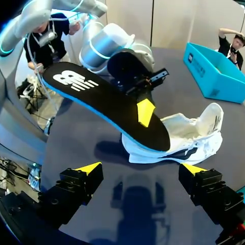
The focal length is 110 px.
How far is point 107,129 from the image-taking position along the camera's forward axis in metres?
0.336

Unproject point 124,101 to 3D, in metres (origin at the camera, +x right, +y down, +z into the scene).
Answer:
(0.002, -0.031, 0.154)

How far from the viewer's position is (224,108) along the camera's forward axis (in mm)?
313

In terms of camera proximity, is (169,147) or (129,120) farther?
(169,147)

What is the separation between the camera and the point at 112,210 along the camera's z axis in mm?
210

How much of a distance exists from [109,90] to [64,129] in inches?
12.08

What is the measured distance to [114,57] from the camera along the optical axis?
18.1cm

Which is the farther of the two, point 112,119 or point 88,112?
point 88,112

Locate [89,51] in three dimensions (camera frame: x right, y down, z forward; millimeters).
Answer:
(-113, -217, 273)

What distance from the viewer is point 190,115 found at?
321 millimetres

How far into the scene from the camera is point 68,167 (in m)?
0.285

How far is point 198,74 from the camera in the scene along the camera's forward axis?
0.383m

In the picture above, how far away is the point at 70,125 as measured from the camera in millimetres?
367

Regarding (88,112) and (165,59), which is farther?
(165,59)

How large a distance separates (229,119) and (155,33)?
1474mm

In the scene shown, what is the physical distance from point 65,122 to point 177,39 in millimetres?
1757

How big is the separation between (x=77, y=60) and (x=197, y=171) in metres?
2.316

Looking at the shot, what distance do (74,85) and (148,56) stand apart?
223 millimetres

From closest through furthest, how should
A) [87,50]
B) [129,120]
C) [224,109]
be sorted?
[129,120]
[87,50]
[224,109]

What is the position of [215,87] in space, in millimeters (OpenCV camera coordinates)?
(361, -147, 291)

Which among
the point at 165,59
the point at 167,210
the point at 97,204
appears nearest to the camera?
the point at 167,210

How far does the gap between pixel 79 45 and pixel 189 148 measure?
2136 millimetres

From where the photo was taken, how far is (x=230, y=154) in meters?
0.216
